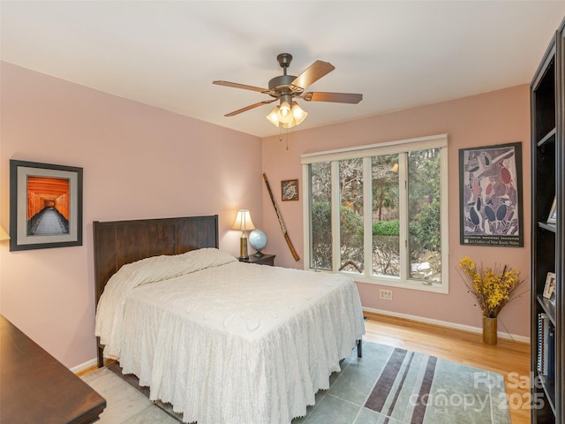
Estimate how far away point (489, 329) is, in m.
2.805
